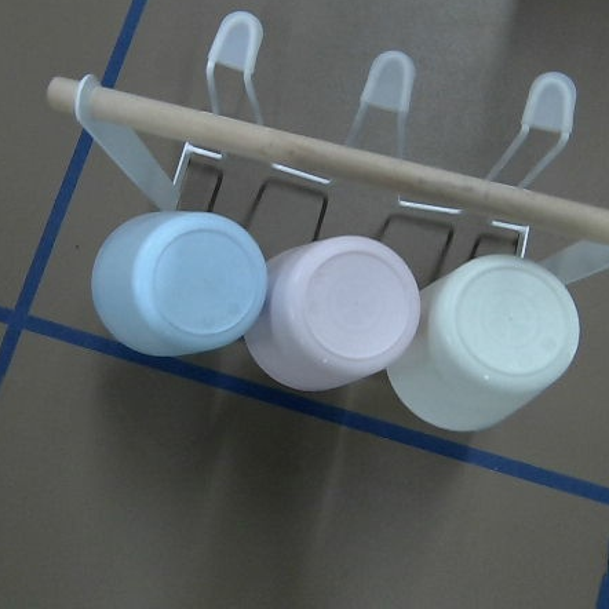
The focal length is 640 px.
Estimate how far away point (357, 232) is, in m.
0.42
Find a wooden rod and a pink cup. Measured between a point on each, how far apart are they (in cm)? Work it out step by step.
Wooden rod: pixel (573, 219), depth ≈ 24.1 cm
Pink cup: pixel (338, 318), depth ≈ 25.2 cm
Difference in the image plane ≈ 9.6 cm
Depth difference = 25.2 - 24.1 = 1.1 cm
Total distance = √(difference in the image plane² + depth difference²) = √(9.6² + 1.1²) = 9.7 cm
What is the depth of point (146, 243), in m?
0.26
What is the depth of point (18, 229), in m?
0.42
